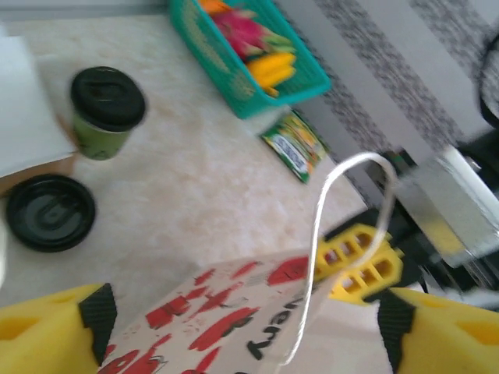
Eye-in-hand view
Scrolling through this picture from its upper end, which of the coffee at 107,109 or the loose black lid at 51,212 do you come across first?
Answer: the coffee
To move the loose black lid at 51,212 toward the frame edge it is already nearest, should the wrist yaw left or right?
Answer: right
Turning the picture 90 degrees clockwise into portrait, which half would hold the coffee at 107,109, the top or bottom?
Answer: top
With the gripper at the image centre, which of its sides is less likely to bump the coffee at 107,109, right or left?
Answer: right
